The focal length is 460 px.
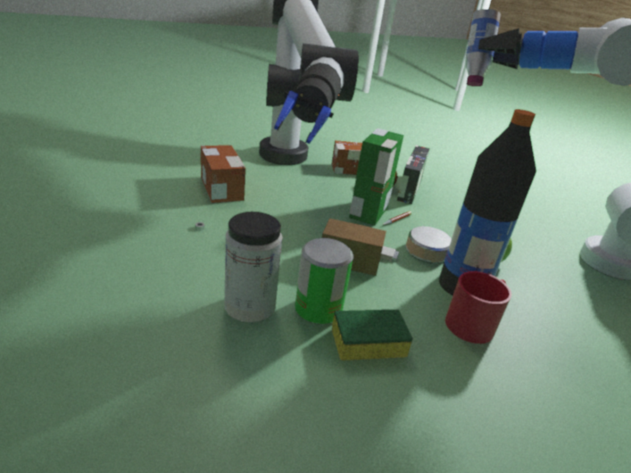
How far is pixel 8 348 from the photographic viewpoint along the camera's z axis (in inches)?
22.99

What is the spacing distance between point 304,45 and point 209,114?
0.65m

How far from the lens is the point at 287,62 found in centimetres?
110.5

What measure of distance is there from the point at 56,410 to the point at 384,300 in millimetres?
473

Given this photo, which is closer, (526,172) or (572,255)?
(526,172)

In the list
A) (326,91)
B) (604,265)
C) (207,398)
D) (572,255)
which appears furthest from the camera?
(572,255)

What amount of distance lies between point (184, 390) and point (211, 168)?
1.621ft

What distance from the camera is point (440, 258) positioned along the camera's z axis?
0.86 m

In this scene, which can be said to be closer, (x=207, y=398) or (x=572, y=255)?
(x=207, y=398)

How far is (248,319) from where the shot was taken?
0.66m

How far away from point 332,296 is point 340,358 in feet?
0.28

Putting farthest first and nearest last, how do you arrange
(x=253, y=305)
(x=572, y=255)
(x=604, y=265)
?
(x=572, y=255)
(x=604, y=265)
(x=253, y=305)

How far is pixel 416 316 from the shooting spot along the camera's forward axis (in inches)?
28.70

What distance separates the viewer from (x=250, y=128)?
4.539 ft

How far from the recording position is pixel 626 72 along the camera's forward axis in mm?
720

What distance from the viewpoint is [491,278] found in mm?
712

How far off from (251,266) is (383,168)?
39.9cm

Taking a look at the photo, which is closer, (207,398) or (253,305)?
(207,398)

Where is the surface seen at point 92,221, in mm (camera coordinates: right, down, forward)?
(-406, -27, 853)

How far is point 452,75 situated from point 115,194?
6.874 feet

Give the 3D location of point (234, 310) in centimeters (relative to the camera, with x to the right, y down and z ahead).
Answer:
(-11.5, 10.5, 66.1)

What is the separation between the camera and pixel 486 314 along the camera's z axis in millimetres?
661

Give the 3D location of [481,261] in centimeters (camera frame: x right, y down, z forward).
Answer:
(26.6, 4.1, 73.8)
